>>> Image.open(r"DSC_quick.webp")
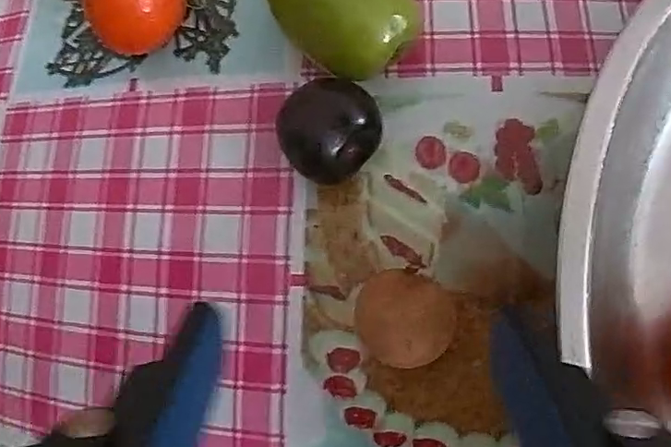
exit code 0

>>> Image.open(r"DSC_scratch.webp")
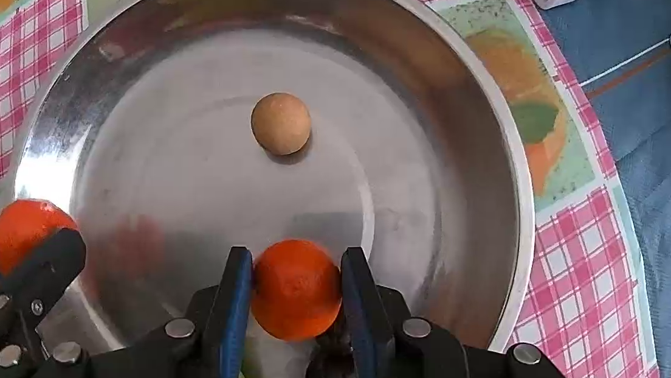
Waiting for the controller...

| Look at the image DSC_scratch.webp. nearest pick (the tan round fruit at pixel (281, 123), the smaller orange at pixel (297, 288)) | smaller orange |
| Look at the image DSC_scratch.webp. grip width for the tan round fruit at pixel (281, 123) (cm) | 2.5 |
